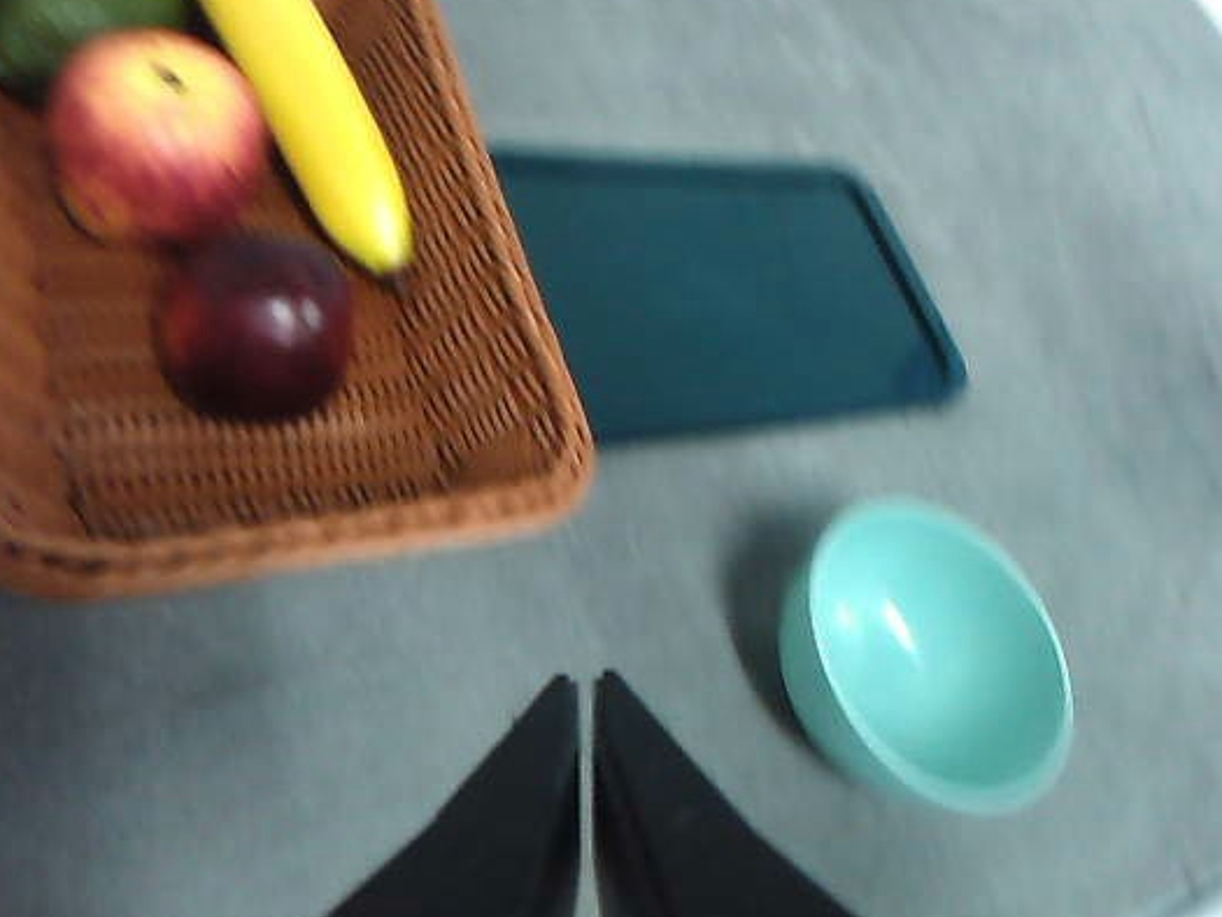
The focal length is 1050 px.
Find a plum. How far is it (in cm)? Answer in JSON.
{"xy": [257, 324], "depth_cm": 33.6}
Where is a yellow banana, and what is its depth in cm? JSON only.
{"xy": [287, 68], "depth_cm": 40.1}
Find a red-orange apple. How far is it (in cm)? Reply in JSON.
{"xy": [154, 131], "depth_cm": 34.4}
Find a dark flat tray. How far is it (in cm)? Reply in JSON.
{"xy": [722, 287], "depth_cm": 52.8}
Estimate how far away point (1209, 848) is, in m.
0.486
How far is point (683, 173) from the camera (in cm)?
55.9
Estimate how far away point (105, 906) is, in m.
0.300
